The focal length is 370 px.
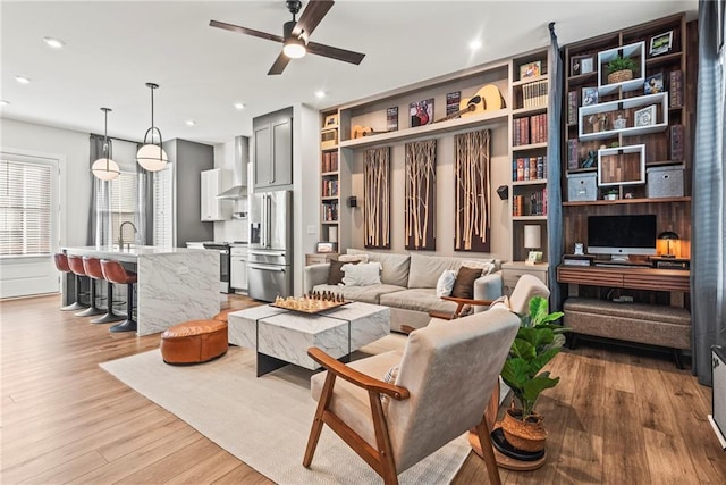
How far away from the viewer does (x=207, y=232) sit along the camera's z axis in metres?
8.15

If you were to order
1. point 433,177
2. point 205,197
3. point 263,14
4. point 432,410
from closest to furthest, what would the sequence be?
point 432,410 → point 263,14 → point 433,177 → point 205,197

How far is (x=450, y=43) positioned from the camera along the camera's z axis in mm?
3766

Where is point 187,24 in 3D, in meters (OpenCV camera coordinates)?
(-1.60, -1.99, 3.41)

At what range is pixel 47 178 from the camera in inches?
260

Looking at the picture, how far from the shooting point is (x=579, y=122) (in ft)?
12.3

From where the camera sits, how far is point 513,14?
10.6ft

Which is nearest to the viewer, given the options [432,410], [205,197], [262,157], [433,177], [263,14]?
[432,410]

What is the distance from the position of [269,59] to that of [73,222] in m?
5.35

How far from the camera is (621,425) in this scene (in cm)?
226

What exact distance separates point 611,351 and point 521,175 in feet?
6.43

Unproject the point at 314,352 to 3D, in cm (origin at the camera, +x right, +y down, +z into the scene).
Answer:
(-22, 51, 173)

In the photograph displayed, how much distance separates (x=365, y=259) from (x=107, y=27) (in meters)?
3.64

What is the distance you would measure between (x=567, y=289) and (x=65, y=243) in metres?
8.07

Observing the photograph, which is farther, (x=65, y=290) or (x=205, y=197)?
(x=205, y=197)

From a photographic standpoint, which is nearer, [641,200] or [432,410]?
[432,410]

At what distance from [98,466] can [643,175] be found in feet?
15.1

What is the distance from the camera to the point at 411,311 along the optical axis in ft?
13.1

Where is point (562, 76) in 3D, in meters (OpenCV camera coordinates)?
(2.04, -1.70, 3.83)

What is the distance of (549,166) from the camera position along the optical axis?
142 inches

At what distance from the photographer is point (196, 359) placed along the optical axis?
10.6 feet

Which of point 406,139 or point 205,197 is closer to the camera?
point 406,139

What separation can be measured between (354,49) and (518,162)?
213cm
